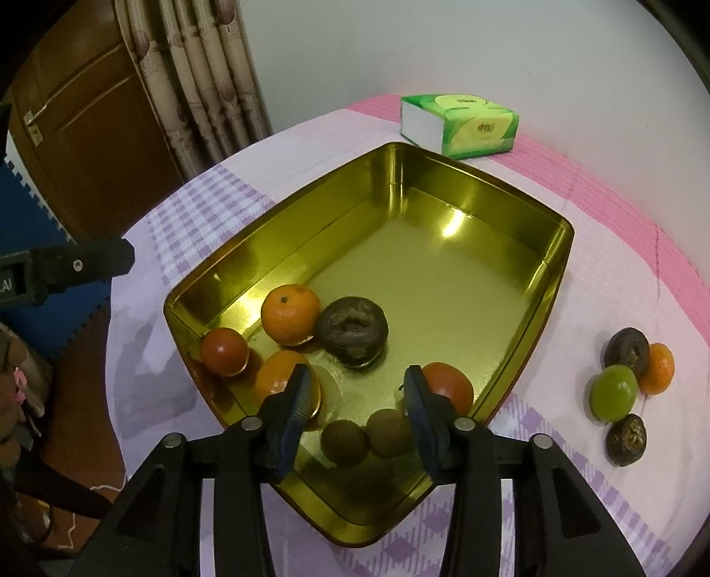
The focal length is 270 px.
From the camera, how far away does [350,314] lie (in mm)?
149

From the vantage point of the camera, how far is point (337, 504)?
116 millimetres

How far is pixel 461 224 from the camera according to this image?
21.6 centimetres

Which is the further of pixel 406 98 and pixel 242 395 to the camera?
pixel 406 98

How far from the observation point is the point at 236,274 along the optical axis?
0.590 ft

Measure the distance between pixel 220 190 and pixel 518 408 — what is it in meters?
0.375

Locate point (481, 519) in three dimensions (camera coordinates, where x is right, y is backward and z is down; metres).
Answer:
(0.027, -0.040, 0.047)

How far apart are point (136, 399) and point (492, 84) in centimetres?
61.6

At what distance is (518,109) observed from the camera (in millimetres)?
307

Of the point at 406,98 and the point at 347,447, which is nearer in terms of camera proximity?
the point at 347,447

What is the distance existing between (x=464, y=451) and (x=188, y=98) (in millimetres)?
1128

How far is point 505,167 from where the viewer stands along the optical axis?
27.5cm

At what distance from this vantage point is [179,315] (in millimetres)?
150

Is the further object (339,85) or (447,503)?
(339,85)

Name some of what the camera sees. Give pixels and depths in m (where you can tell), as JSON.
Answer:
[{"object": "small orange", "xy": [661, 367]}, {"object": "green tissue box", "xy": [459, 123], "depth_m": 0.239}, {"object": "green fruit", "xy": [614, 392]}, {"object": "gold metal tray", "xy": [554, 262]}, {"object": "dark wrinkled fruit", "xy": [353, 332], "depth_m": 0.146}]

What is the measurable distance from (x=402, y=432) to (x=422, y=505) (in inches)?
1.89

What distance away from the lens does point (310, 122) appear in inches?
15.31

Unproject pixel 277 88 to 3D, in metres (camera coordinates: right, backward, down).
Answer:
(-0.281, -0.725, -0.751)
